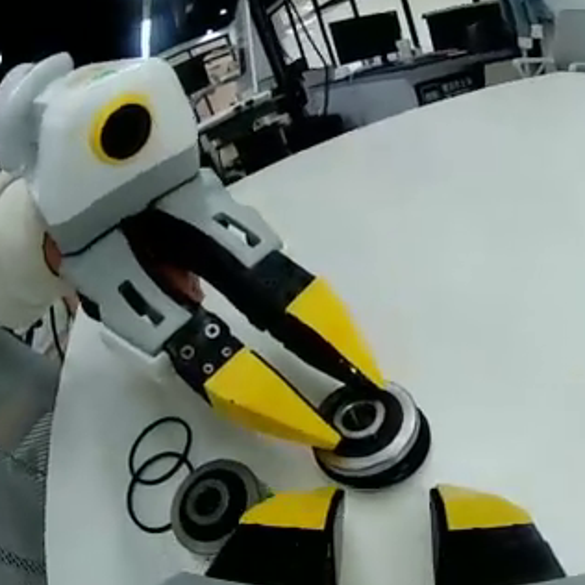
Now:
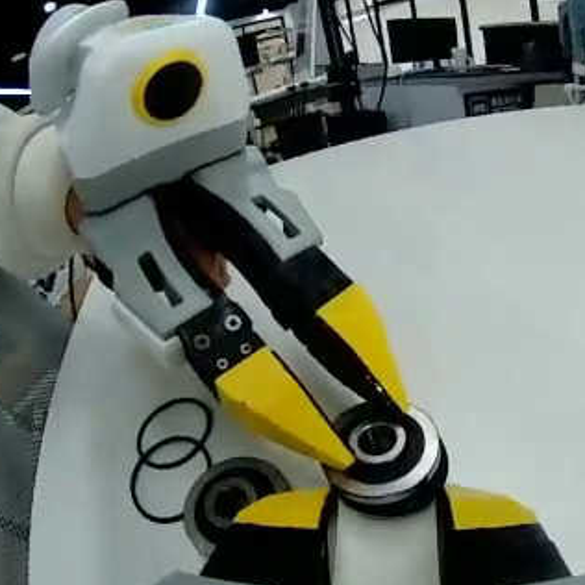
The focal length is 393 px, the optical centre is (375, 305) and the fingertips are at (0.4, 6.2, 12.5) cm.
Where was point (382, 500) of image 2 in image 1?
[368, 472]
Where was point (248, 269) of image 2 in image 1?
[219, 281]
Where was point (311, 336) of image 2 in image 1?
[285, 332]
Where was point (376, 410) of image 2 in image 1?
[355, 390]
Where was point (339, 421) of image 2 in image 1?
[323, 406]
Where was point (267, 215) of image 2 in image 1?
[229, 230]
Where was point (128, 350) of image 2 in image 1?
[120, 374]
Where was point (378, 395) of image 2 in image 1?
[354, 376]
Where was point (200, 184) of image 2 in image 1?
[164, 211]
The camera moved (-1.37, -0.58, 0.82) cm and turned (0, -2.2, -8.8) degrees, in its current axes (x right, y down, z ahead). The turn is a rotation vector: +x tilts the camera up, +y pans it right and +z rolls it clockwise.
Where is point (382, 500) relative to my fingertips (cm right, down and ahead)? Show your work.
Match in image 1: (368, 472)
Lens distortion: too large to triangulate
Depth: about 11.1 cm
Right of the camera: about 0.2 cm
Down from the camera: about 6.0 cm
Offset = (right, down, depth) - fingertips = (0.2, 6.0, 11.1) - (0.4, 6.2, 12.5) = (-0.2, -0.2, -1.4) cm
Is that point where the fingertips would close? yes
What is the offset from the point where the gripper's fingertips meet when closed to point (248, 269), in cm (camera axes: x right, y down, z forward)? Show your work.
Match in image 1: (219, 281)
Lens distortion: too large to triangulate
Depth: about 14.9 cm
Right of the camera: about -5.0 cm
Down from the camera: about -1.4 cm
Offset = (right, down, depth) - fingertips = (-5.0, -1.4, 14.9) - (0.4, 6.2, 12.5) = (-5.4, -7.6, 2.4) cm
Is that point where the fingertips would close? no
